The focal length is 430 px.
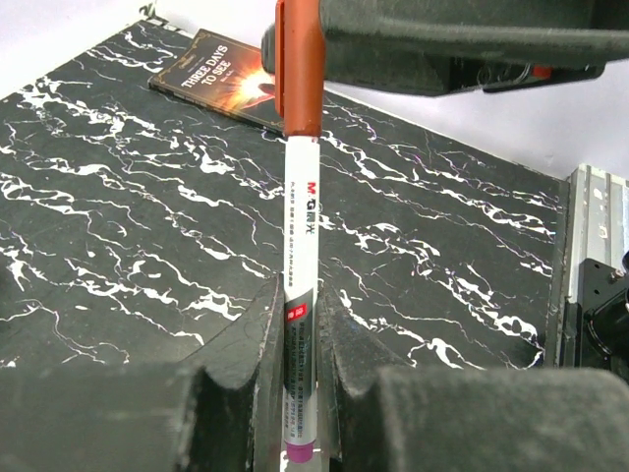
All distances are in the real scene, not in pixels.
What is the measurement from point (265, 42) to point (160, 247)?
1.081ft

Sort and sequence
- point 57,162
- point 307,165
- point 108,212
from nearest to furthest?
point 307,165
point 108,212
point 57,162

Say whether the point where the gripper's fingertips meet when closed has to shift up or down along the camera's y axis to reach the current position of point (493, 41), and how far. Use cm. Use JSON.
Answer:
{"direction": "up", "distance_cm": 6.5}

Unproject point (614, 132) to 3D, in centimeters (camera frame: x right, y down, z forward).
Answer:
(40.4, -13.9, 57.3)

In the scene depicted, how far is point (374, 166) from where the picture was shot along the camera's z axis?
0.557 meters

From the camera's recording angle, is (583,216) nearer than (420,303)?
No

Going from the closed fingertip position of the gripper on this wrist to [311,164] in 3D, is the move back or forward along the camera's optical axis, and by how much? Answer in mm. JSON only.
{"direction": "back", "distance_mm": 31}

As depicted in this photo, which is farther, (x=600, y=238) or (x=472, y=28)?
(x=600, y=238)

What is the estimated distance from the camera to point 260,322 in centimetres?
10.2

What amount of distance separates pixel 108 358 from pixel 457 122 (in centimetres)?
55.1

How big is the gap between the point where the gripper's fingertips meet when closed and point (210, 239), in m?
0.313

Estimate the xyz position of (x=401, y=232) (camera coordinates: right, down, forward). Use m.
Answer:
(0.100, -0.004, 0.492)

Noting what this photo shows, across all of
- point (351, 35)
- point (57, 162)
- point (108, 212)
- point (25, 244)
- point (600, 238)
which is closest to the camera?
point (351, 35)

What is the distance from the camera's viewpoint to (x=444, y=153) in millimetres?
599

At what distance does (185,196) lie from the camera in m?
0.475

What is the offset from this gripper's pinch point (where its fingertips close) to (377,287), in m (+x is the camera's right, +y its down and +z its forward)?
(0.070, 0.033, 0.291)

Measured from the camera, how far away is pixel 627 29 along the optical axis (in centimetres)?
10.5

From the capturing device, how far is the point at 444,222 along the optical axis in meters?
0.514

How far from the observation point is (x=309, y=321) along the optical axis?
0.402 feet

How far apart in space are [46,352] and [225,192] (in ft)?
0.782

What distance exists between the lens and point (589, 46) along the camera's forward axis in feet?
0.330

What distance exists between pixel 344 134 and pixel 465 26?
0.498 meters

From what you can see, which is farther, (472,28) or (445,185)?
(445,185)

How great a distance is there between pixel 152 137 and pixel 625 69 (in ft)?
1.919

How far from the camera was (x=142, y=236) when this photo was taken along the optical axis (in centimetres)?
43.3

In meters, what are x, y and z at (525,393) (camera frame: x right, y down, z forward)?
(0.016, 0.012, 0.033)

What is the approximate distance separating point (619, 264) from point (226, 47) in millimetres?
615
